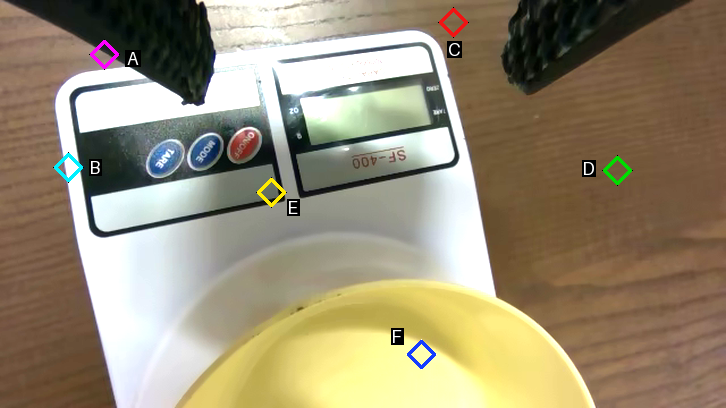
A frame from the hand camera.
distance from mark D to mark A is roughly 24.9cm
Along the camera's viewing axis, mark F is 13.3cm out.
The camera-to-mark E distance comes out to 14.1cm.
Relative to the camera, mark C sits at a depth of 17.6cm.
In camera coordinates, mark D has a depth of 19.5cm.
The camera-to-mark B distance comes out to 13.0cm.
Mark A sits 14.8cm from the camera.
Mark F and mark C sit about 15.0cm from each other.
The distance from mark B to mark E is 7.2cm.
